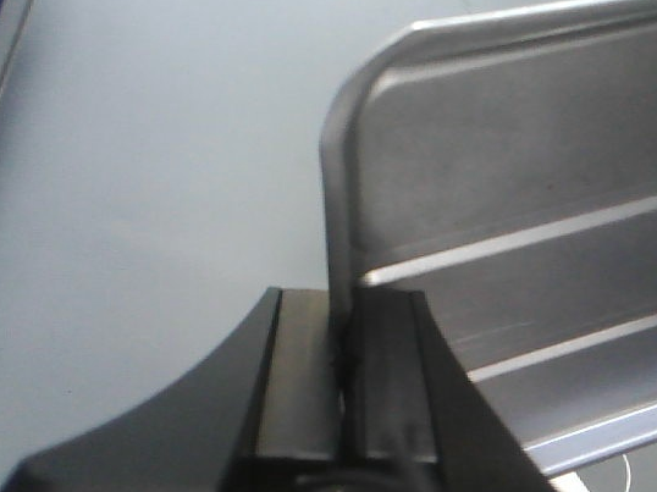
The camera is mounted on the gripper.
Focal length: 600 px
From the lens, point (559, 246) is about 14.8 cm away.
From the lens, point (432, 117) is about 11.9 cm away.
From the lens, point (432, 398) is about 8.3 cm away.
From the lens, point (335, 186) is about 11.5 cm away.
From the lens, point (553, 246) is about 14.8 cm away.
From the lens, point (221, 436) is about 7.0 cm away.
